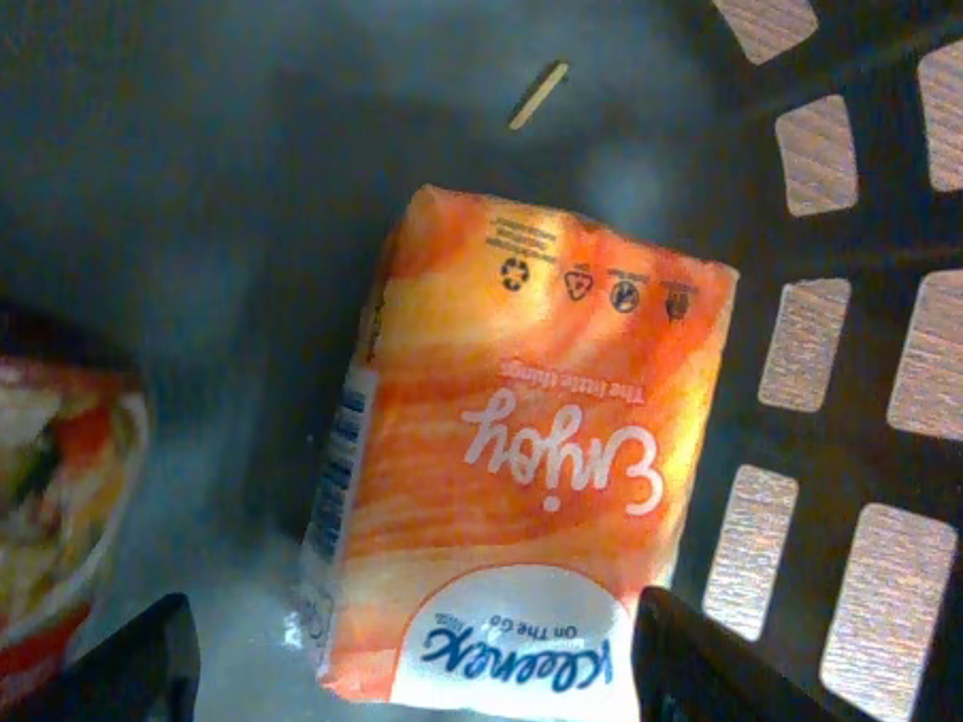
Prompt: Does the orange packet stretch wider than 90 millimeters?
Response: No

Prompt: Depth reading at the orange packet (mm)?
Response: Around 98 millimeters

